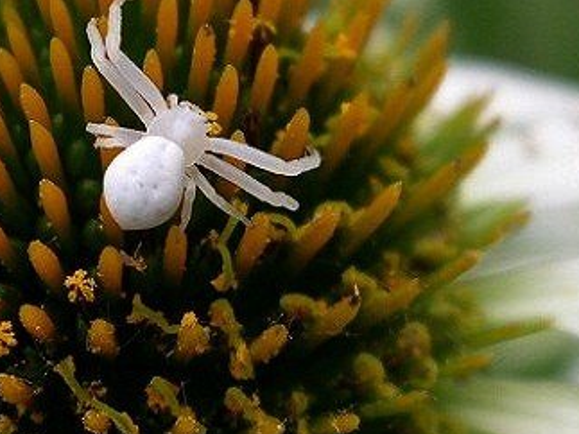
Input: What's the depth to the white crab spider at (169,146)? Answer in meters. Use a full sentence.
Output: In this image, the depth of the white crab spider at (169,146) is roughly 0.07 m.
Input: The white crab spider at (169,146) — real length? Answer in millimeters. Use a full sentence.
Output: The longest visible dimension of the white crab spider at (169,146) is 10 mm.
